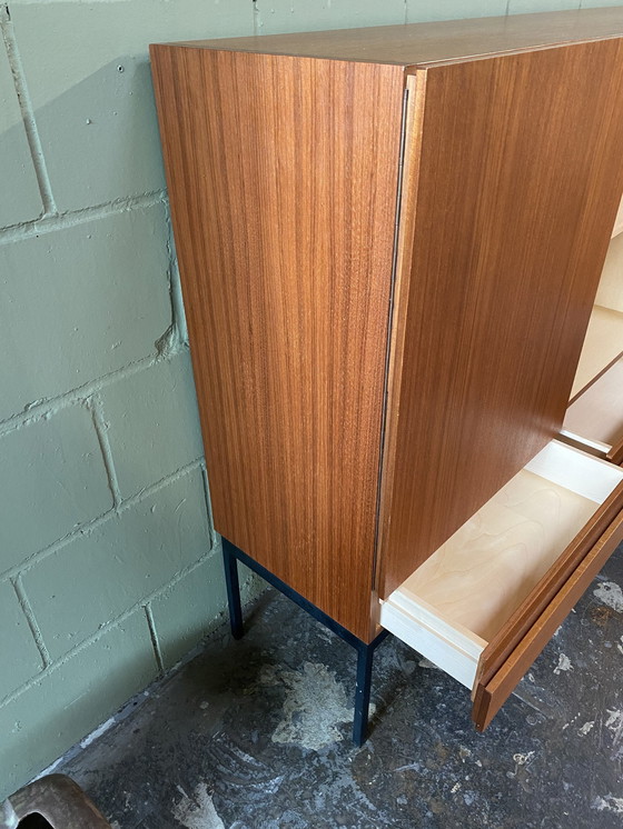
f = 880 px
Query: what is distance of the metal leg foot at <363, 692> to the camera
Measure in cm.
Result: Somewhere near 152.4 cm.
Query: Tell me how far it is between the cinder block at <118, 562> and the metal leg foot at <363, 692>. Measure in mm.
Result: roughly 480 mm
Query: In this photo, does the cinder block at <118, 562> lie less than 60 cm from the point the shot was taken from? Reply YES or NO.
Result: NO
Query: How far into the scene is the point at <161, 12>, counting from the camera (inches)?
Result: About 48.6 in.
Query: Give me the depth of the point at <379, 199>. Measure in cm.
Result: It's roughly 105.4 cm from the lens.
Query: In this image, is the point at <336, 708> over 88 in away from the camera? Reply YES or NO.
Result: NO
